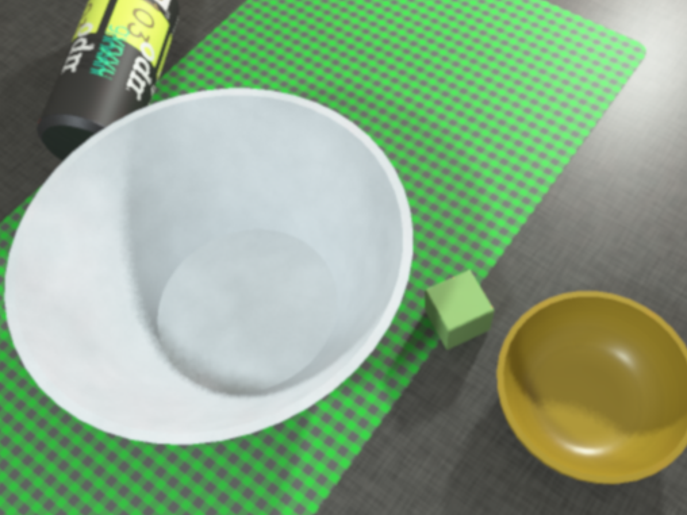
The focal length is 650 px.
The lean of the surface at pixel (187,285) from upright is 90 degrees.
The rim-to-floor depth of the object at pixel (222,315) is 7.0 cm.
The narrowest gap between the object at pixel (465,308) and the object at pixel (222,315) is 2.6 cm.
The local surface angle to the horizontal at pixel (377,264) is 61 degrees.
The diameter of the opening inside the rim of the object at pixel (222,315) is 18.1 cm.
